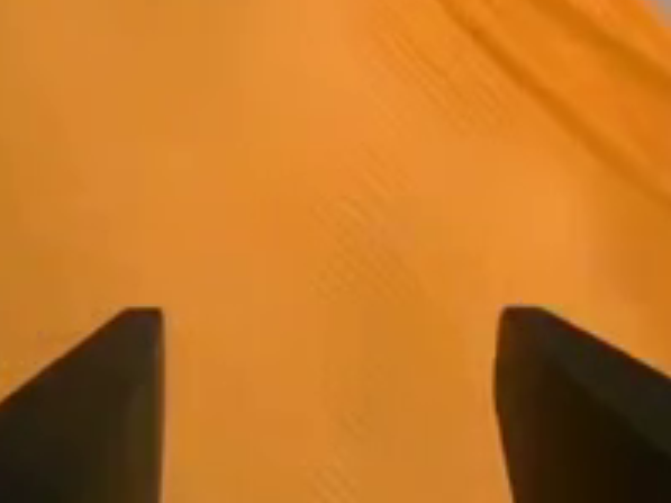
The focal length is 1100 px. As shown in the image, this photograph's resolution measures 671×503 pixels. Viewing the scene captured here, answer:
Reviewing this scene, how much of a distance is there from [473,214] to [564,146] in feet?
0.065

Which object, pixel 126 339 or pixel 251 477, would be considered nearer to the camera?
pixel 126 339

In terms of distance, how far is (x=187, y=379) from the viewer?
17.3cm

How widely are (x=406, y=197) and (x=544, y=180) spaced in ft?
0.079

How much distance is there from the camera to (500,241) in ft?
0.608

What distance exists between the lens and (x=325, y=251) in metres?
0.180

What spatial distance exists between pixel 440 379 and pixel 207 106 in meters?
0.058

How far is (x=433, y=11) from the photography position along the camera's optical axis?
7.41 inches

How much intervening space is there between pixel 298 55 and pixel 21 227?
0.176 feet

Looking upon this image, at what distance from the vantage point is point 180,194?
17.7 centimetres

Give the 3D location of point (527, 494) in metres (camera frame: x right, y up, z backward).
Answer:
(0.017, -0.022, -0.102)

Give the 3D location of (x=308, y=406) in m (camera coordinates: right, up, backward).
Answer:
(-0.005, -0.024, -0.175)

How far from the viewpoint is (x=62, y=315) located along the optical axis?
6.71 inches

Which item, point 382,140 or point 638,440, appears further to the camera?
point 382,140

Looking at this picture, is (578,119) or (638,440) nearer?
(638,440)

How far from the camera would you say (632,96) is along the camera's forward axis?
0.191 metres

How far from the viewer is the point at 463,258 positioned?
18.4cm

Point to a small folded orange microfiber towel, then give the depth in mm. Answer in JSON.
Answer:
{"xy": [352, 156], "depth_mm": 183}
